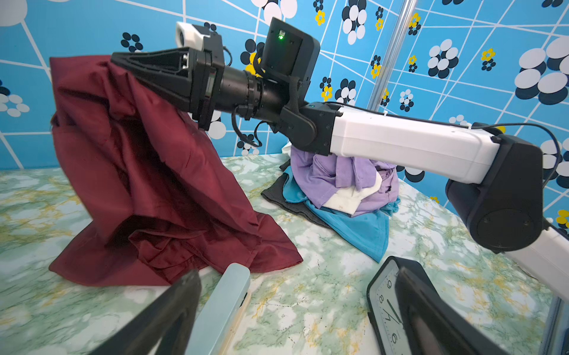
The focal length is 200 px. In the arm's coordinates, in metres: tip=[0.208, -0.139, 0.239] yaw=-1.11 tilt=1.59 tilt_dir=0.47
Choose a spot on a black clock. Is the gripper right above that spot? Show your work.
Black clock: pixel (418, 326)
Spot straight below the gripper: below the picture
Offset right in the picture ≈ 0.047 m
Offset up in the picture ≈ -0.019 m (measured in the arm's xy plane; from this camera angle, the point appears above the landing spot)
Picture right, in the arm's axes = (cos(yaw), sin(yaw)) = (cos(-1.11), sin(-1.11)) = (0.445, -0.896)
Picture up, in the arm's axes = (-sin(yaw), cos(yaw)) = (0.896, 0.445)
Move = offset right × picture right + offset up × picture up = 0.047 × (0.445, -0.896) + (-0.019) × (0.896, 0.445) = (0.004, -0.051) m
Target = tip + move = (0.208, -0.139) + (0.004, -0.051) = (0.212, -0.190) m
Distance to move = √(0.004² + (-0.051)²) = 0.051 m
Lined up (within 0.02 m)? 0.051 ≥ 0.02, so no
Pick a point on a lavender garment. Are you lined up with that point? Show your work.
Lavender garment: pixel (323, 174)
Spot straight below the gripper: below the picture
Offset right in the picture ≈ 0.111 m
Offset up in the picture ≈ 0.412 m
Picture right, in the arm's axes = (cos(yaw), sin(yaw)) = (cos(-1.11), sin(-1.11)) = (0.445, -0.896)
Picture up, in the arm's axes = (-sin(yaw), cos(yaw)) = (0.896, 0.445)
Move = offset right × picture right + offset up × picture up = 0.111 × (0.445, -0.896) + 0.412 × (0.896, 0.445) = (0.419, 0.084) m
Target = tip + move = (0.208, -0.139) + (0.419, 0.084) = (0.627, -0.055) m
Distance to move = √(0.419² + 0.084²) = 0.427 m
Lined up (within 0.02 m)? 0.427 ≥ 0.02, so no
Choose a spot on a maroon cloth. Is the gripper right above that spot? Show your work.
Maroon cloth: pixel (176, 219)
Spot straight below the gripper: below the picture
Offset right in the picture ≈ -0.147 m
Offset up in the picture ≈ 0.169 m
Picture right, in the arm's axes = (cos(yaw), sin(yaw)) = (cos(-1.11), sin(-1.11)) = (0.445, -0.896)
Picture up, in the arm's axes = (-sin(yaw), cos(yaw)) = (0.896, 0.445)
Move = offset right × picture right + offset up × picture up = -0.147 × (0.445, -0.896) + 0.169 × (0.896, 0.445) = (0.086, 0.207) m
Target = tip + move = (0.208, -0.139) + (0.086, 0.207) = (0.294, 0.068) m
Distance to move = √(0.086² + 0.207²) = 0.224 m
Lined up (within 0.02 m)? 0.224 ≥ 0.02, so no
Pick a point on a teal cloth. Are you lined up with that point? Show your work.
Teal cloth: pixel (364, 230)
Spot straight below the gripper: below the picture
Offset right in the picture ≈ 0.213 m
Offset up in the picture ≈ 0.298 m
Picture right, in the arm's axes = (cos(yaw), sin(yaw)) = (cos(-1.11), sin(-1.11)) = (0.445, -0.896)
Picture up, in the arm's axes = (-sin(yaw), cos(yaw)) = (0.896, 0.445)
Move = offset right × picture right + offset up × picture up = 0.213 × (0.445, -0.896) + 0.298 × (0.896, 0.445) = (0.362, -0.058) m
Target = tip + move = (0.208, -0.139) + (0.362, -0.058) = (0.570, -0.197) m
Distance to move = √(0.362² + (-0.058)²) = 0.367 m
Lined up (within 0.02 m)? 0.367 ≥ 0.02, so no
